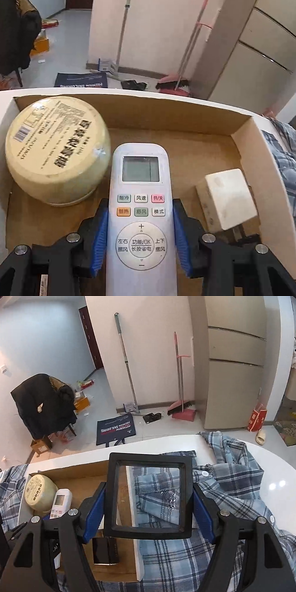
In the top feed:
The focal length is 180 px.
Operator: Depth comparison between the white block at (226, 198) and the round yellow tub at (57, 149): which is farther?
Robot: white block
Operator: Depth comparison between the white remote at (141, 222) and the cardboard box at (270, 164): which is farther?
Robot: cardboard box
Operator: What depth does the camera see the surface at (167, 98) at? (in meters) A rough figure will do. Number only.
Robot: 0.15
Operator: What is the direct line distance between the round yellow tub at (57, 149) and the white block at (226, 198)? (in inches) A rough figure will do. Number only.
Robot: 5
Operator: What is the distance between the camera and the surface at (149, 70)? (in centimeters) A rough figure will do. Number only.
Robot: 150
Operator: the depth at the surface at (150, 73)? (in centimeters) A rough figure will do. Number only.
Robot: 152
